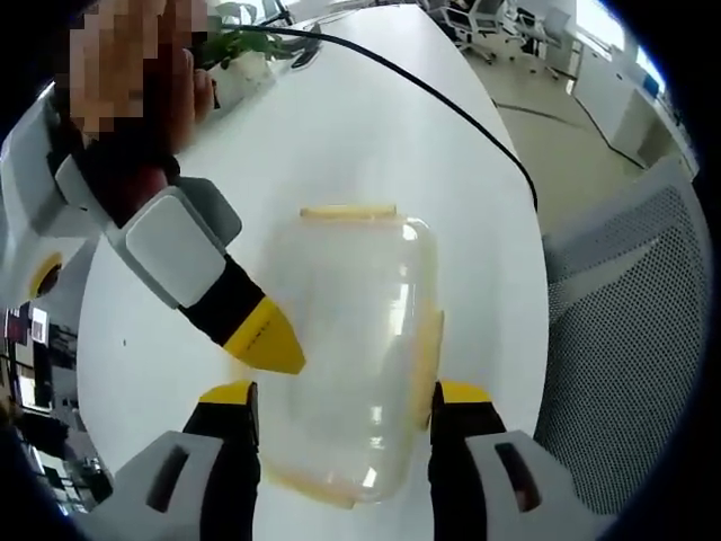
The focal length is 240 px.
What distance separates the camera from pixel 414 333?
18.2 cm

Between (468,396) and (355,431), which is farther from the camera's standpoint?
(355,431)

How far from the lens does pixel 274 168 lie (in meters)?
0.284

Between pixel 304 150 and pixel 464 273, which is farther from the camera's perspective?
pixel 304 150

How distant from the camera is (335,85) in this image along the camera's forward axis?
0.334 meters

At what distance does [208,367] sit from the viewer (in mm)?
216

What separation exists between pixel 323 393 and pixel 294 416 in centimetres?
3.8

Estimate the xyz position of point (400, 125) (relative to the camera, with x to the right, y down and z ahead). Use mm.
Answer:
(59, -187, 259)

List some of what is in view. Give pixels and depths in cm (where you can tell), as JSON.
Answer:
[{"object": "green plant", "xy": [242, 45]}, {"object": "mesh chair", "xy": [631, 327]}, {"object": "black cable", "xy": [452, 105]}, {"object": "white table", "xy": [451, 158], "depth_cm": 22.6}, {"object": "container", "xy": [355, 349], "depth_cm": 18.9}]

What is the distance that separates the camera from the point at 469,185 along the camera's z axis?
0.211 m

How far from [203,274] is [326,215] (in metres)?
0.186

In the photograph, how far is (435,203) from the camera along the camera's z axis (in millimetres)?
213

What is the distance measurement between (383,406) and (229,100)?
64.4cm

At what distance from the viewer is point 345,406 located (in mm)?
175

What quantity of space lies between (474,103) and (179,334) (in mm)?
518

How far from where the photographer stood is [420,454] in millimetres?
146

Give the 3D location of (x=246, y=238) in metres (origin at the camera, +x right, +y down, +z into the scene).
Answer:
(-0.125, -0.040, 0.255)

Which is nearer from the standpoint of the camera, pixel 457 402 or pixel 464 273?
pixel 457 402
